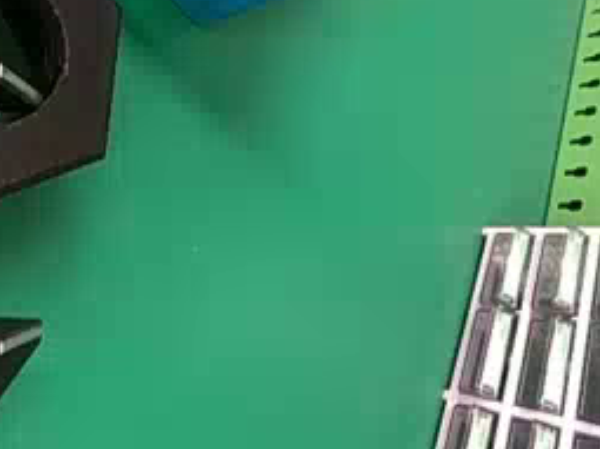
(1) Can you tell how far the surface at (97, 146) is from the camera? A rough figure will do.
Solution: roughly 15 centimetres
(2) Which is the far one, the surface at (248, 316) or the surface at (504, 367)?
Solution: the surface at (504, 367)
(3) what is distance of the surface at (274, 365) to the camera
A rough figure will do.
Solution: roughly 28 centimetres
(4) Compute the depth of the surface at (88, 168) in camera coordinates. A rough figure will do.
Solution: roughly 20 centimetres
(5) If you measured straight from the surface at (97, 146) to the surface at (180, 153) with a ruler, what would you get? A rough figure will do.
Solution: roughly 8 centimetres
